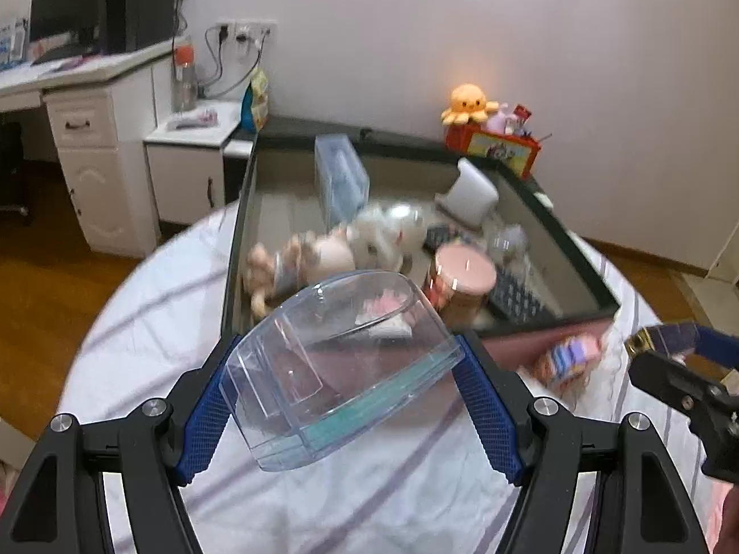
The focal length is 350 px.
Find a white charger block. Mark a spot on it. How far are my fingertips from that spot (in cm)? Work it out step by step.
Where the fingertips would meet: at (345, 335), depth ≈ 13.1 cm
White charger block: at (472, 196), depth ≈ 32.8 cm
Ahead = object depth − fingertip depth = 32.8 − 13.1 = 19.7 cm
Right of the fingertips ≈ 12.6 cm
Down from the fingertips ≈ -8.3 cm
Total distance = √(ahead² + right² + down²) = √(19.7² + 12.6² + (-8.3)²) = 24.8 cm
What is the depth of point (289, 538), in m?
0.12
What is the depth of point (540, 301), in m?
0.25
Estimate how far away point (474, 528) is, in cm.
13.4
